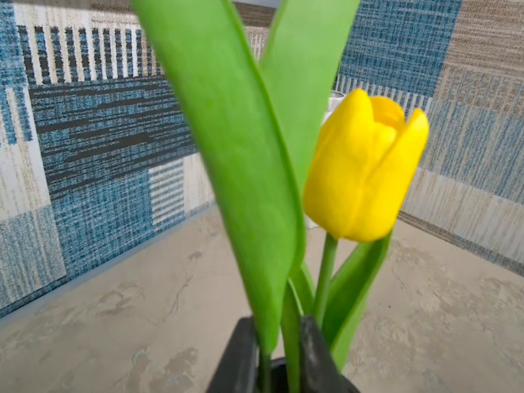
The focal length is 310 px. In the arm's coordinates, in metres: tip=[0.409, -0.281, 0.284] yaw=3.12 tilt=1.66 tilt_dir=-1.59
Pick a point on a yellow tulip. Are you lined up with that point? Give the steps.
Yellow tulip: pixel (370, 147)
Spot straight below the gripper: (273, 334)
Error right in the picture ~ 0.023 m
Error up in the picture ~ 0.012 m
Picture right, in the arm's axes = (cos(yaw), sin(yaw)) = (cos(3.12), sin(3.12)) = (-1.000, 0.022)
Picture up, in the arm's axes = (-sin(yaw), cos(yaw)) = (-0.022, -1.000)
Move = error right * picture right + error up * picture up = 0.023 * (-1.000, 0.022) + 0.012 * (-0.022, -1.000) = (-0.023, -0.011) m
Target = tip + move = (0.409, -0.281) + (-0.023, -0.011) = (0.386, -0.292) m
Distance to move = sqrt((-0.023)**2 + (-0.011)**2) = 0.025 m
Lined up (within 0.02 m)? 0.025 >= 0.02, so no
